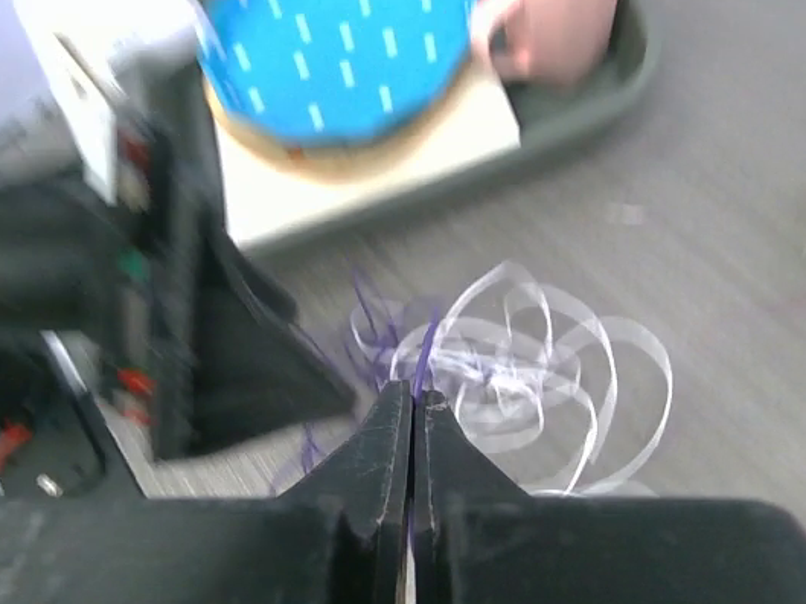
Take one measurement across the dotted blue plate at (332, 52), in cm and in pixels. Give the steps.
Real size: about 18.5 cm
Edge pixels: (200, 54), (466, 54)
Size in the image = 466 - 200 = 266 px
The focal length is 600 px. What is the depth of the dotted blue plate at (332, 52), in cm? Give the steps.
Distance = focal length * real size / size in the image = 600 * 18.5 / 266 = 41.7 cm
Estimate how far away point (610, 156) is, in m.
0.417
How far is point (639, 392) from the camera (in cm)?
36.3
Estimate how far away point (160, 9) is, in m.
0.187
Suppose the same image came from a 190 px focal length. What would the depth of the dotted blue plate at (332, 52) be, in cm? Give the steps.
Distance = focal length * real size / size in the image = 190 * 18.5 / 266 = 13.2 cm
